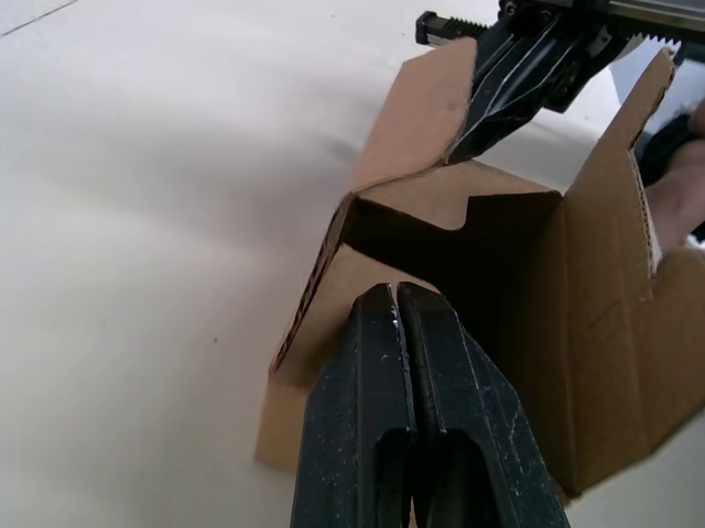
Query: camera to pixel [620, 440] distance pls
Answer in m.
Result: 0.071 metres
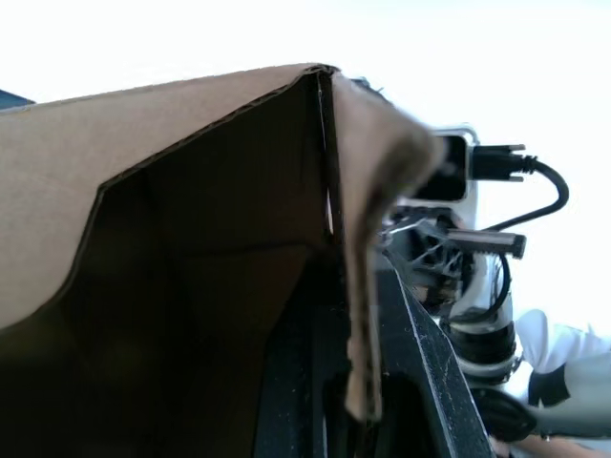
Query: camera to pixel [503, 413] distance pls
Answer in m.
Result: 0.346 metres
